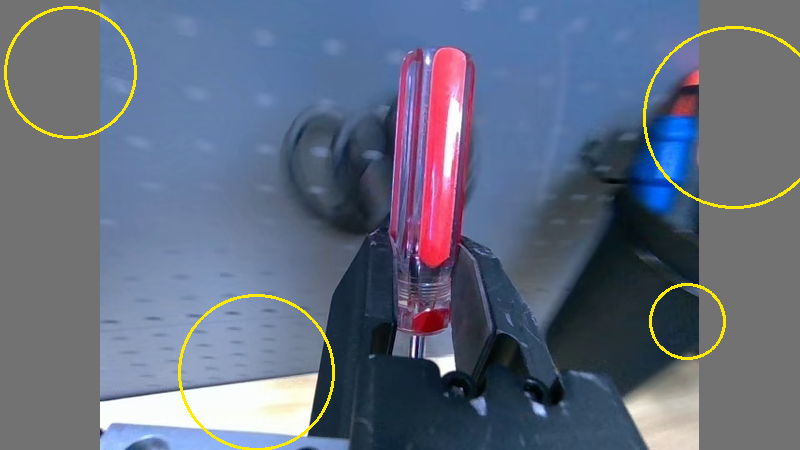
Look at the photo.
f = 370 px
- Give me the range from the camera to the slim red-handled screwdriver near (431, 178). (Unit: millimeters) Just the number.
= 109
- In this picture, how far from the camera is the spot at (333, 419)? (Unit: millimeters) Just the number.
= 61
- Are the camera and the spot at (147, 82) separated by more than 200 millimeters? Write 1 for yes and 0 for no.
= 0
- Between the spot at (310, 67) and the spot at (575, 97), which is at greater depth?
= spot at (575, 97)
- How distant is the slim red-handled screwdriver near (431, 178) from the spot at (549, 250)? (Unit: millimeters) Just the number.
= 225
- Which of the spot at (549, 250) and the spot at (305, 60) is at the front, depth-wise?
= spot at (305, 60)
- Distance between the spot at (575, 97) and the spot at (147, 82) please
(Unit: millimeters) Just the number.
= 190
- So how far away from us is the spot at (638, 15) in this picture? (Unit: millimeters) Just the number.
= 160
